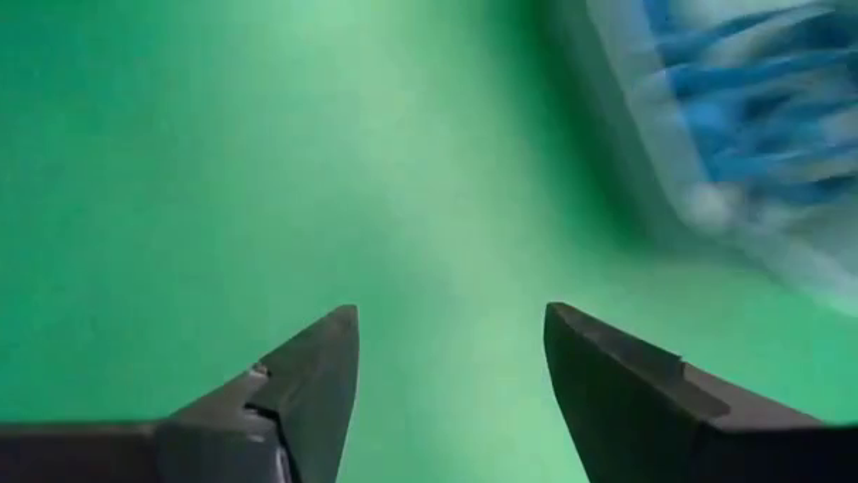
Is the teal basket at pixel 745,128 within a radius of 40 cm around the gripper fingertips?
yes
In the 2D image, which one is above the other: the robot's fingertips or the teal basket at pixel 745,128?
the teal basket at pixel 745,128
